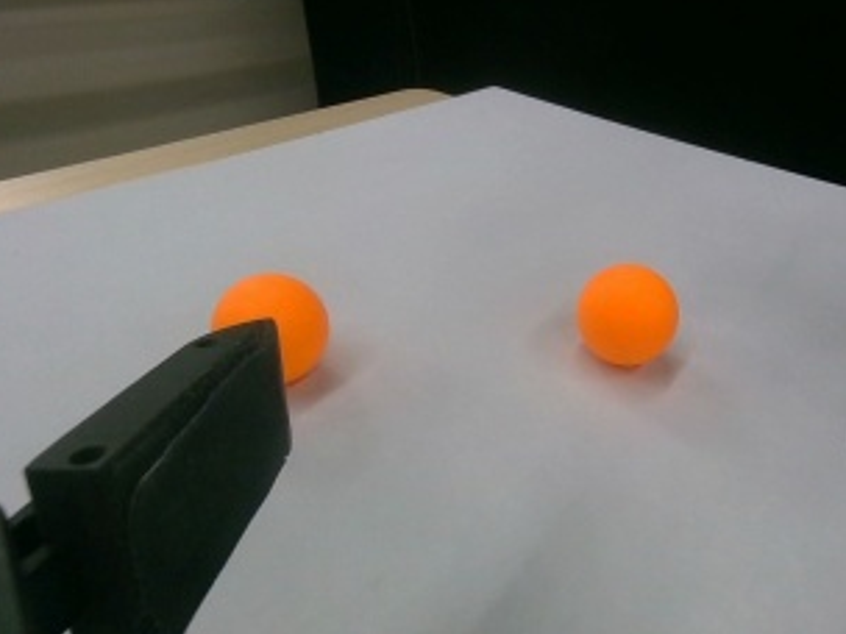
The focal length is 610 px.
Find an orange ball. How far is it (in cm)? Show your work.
Location: (274, 296)
Opposite edges: (232, 287), (322, 353)
Size in the image = sqrt((322 - 232)^2 + (353 - 287)^2) = 112 px
Physical size: about 3.8 cm
Distance from the camera = focal length * physical size / size in the image = 610 * 3.8 / 112 = 20.7 cm
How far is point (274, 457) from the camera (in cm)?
8.1
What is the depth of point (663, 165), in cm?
43.6
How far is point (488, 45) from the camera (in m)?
1.102
